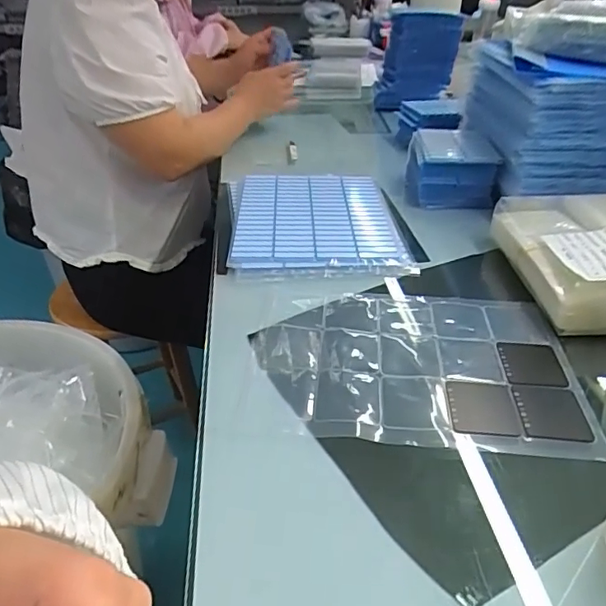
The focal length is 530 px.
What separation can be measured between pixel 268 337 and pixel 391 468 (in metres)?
0.173

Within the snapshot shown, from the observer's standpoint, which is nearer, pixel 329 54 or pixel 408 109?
pixel 408 109

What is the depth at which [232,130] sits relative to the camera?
2.802 feet

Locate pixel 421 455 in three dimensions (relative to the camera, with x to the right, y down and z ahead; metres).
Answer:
(0.084, 0.109, 0.381)

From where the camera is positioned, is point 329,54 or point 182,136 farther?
point 329,54

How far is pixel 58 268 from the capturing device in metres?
1.593

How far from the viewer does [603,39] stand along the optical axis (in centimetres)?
60.1

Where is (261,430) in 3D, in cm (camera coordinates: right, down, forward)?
(-3.1, 9.6, 40.2)

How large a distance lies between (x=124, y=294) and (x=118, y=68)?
0.373m

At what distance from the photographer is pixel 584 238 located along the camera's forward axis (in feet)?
1.761

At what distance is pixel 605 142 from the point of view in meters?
0.608

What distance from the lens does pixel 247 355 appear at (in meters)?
0.470

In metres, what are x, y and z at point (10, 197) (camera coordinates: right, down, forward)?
(-0.737, -0.266, 1.346)

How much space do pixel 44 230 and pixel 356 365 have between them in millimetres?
691

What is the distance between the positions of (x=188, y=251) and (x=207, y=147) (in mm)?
207

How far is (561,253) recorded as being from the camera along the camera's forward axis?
0.509 meters

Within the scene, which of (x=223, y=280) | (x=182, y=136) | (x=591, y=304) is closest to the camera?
(x=591, y=304)

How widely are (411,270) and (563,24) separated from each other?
0.319m

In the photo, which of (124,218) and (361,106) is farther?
(361,106)

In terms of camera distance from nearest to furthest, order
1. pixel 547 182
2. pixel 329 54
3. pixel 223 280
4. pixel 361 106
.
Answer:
pixel 223 280 < pixel 547 182 < pixel 361 106 < pixel 329 54

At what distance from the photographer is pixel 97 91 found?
2.376 ft

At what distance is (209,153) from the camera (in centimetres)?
89.4

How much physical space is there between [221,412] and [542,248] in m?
0.356
